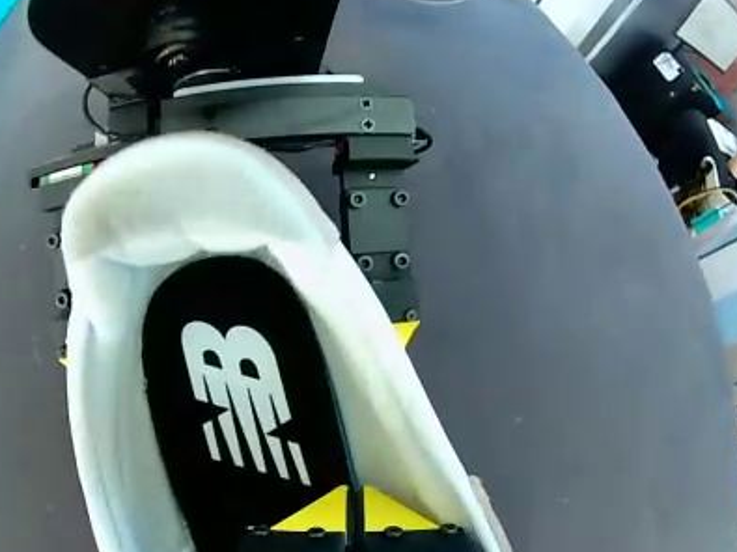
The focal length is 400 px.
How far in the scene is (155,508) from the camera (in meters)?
0.086

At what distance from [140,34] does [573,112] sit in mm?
330

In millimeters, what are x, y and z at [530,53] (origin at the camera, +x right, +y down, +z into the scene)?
(155, -222, 317)

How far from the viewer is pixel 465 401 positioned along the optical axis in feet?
0.564

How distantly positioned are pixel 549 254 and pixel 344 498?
0.602 feet

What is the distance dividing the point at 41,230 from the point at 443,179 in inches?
8.89

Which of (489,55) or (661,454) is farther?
(489,55)

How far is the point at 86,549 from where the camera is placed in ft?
0.352

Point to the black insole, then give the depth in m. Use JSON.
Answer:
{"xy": [239, 405], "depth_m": 0.116}

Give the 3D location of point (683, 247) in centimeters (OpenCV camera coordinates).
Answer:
(27.8, -3.9, 26.8)

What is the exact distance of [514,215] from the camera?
0.222m

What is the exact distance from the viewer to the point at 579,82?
32.0 cm

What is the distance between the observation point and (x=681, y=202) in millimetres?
1461

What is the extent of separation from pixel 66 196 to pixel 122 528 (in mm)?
103

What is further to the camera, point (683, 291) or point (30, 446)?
point (683, 291)

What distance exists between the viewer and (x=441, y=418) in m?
0.167

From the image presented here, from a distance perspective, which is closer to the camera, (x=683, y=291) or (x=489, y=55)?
(x=683, y=291)

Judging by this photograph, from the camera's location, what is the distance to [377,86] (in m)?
0.242
